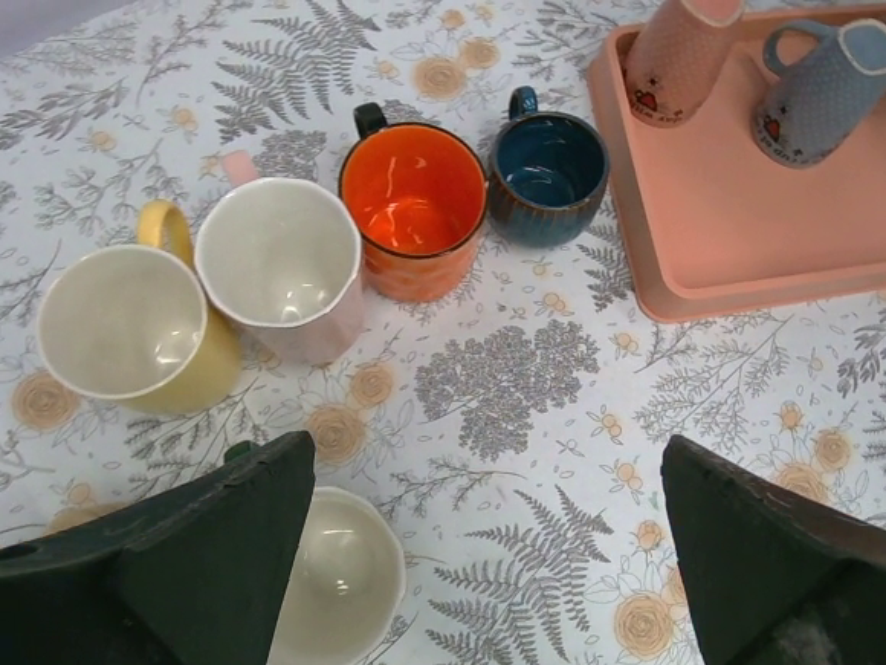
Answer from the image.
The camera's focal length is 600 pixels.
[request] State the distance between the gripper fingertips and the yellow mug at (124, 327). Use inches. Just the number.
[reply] 11.8
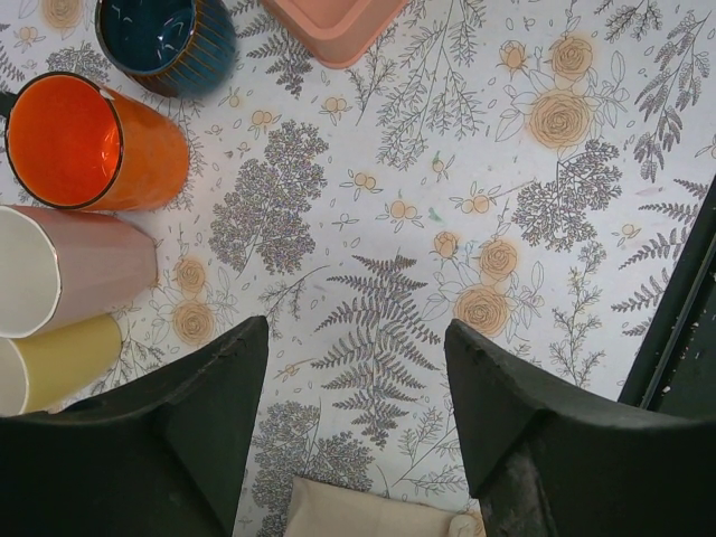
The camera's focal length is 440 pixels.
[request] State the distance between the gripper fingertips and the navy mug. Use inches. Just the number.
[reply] 12.5
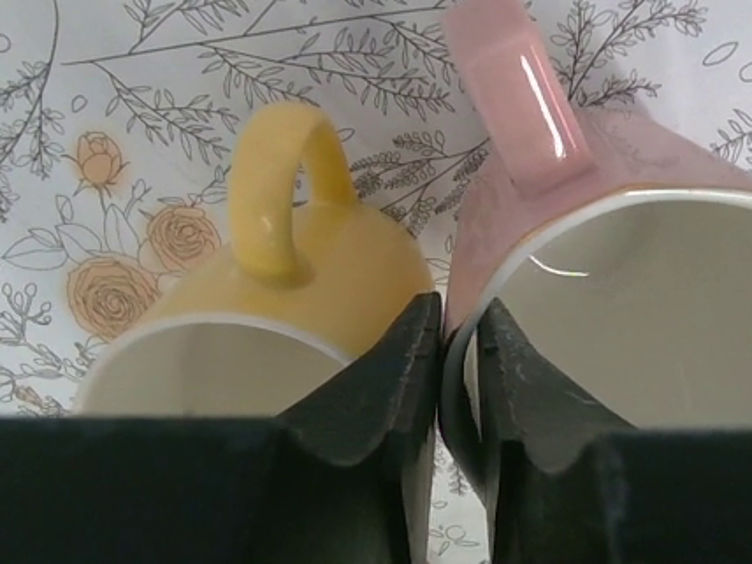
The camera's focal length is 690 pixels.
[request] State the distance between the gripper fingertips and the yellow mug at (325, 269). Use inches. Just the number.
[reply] 1.4
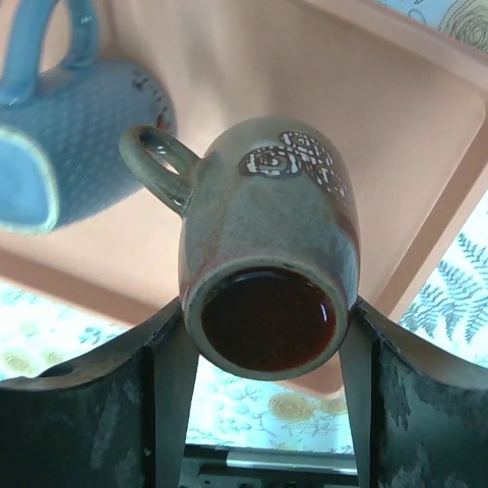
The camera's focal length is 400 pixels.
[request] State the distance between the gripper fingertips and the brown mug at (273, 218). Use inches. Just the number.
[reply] 2.1
